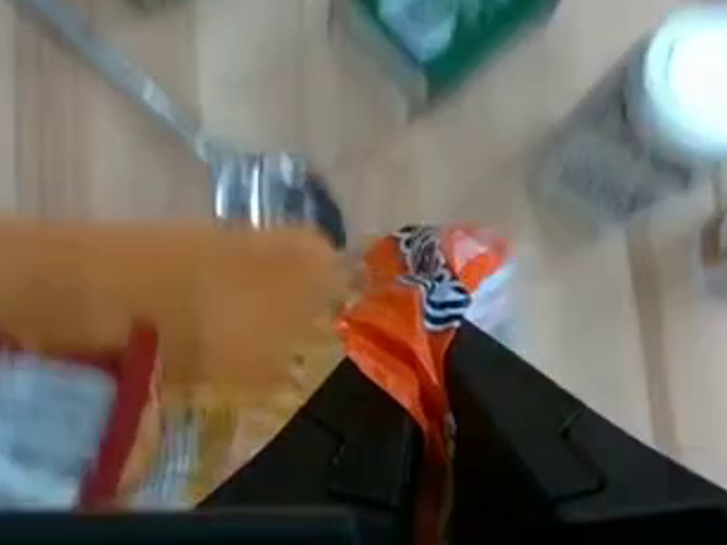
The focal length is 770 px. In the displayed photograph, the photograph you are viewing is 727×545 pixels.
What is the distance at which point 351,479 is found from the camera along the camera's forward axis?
2.53 inches

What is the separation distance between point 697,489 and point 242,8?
30.8 centimetres

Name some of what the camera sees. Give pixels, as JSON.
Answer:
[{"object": "orange snack packet", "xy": [427, 285]}]

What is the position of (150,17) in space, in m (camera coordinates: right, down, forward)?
(-0.091, -0.109, 0.325)

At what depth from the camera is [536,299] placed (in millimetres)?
320

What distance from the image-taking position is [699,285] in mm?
327

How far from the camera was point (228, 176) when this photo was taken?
31.0cm

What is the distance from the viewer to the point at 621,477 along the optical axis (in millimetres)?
65

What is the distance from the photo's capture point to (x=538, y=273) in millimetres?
322

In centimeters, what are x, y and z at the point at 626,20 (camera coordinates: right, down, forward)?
(12.0, -11.5, 34.6)

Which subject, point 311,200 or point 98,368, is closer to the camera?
point 98,368

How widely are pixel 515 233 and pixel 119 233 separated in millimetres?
161

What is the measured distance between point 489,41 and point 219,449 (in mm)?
188

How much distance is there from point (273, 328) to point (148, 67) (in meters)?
0.127

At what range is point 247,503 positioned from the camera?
2.43 inches

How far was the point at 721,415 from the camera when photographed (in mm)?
318

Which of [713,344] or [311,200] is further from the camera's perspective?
[713,344]

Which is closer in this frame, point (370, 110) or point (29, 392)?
point (29, 392)
